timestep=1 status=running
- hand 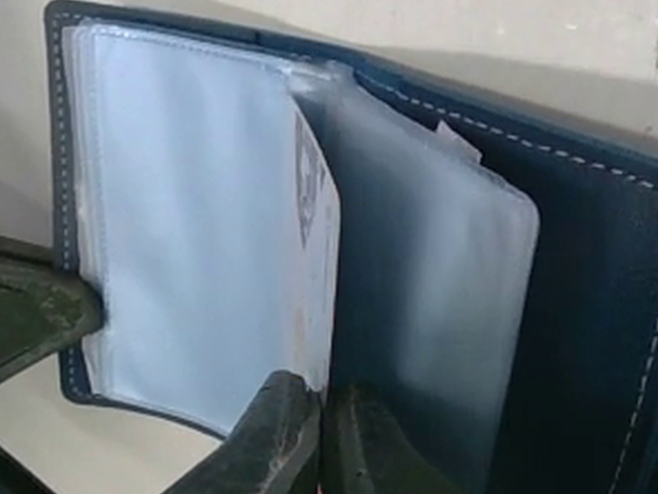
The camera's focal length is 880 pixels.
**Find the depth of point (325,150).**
about 15.5 centimeters

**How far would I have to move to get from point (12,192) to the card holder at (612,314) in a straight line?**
about 20.0 centimeters

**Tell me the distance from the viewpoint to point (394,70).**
about 15.5 centimeters

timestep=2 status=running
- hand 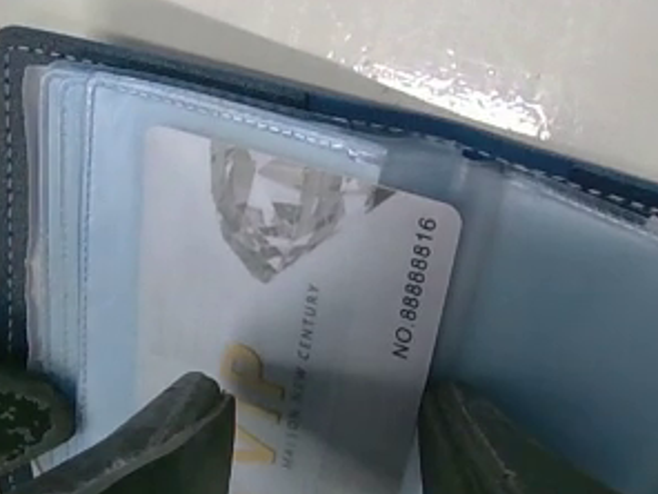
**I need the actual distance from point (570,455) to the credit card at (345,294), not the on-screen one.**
about 4.3 centimeters

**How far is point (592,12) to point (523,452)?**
about 6.3 centimeters

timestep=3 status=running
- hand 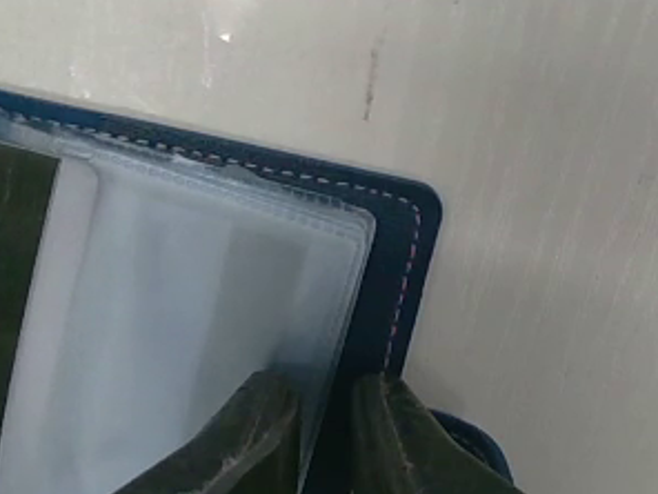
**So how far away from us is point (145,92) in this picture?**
about 14.8 centimeters

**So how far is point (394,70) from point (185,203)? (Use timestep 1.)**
about 6.0 centimeters

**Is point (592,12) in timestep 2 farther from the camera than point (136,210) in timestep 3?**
no

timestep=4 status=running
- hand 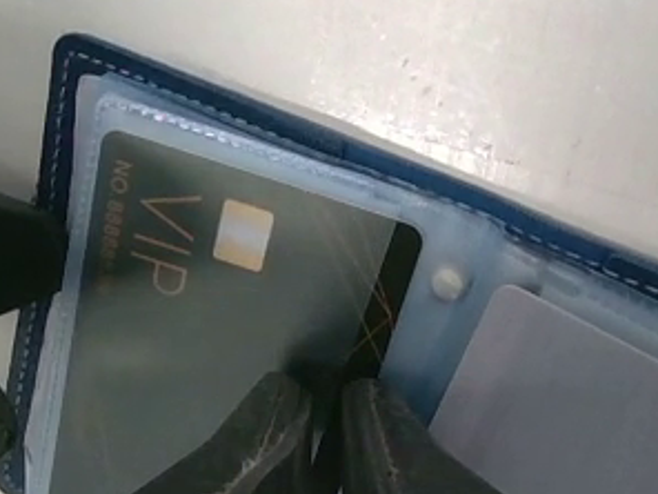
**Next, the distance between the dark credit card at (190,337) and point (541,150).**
about 6.9 centimeters

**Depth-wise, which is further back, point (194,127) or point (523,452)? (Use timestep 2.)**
point (194,127)

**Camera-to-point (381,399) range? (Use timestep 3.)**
about 12.5 centimeters

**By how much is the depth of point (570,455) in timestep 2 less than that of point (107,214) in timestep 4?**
2.3 centimeters

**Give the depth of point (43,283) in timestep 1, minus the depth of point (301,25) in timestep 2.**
6.4 centimeters

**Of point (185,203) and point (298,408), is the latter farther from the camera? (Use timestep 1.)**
no

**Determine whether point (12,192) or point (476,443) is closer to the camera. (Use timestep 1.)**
point (476,443)

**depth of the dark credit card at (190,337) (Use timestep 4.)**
about 15.5 centimeters

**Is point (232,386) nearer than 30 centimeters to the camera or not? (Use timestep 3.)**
yes

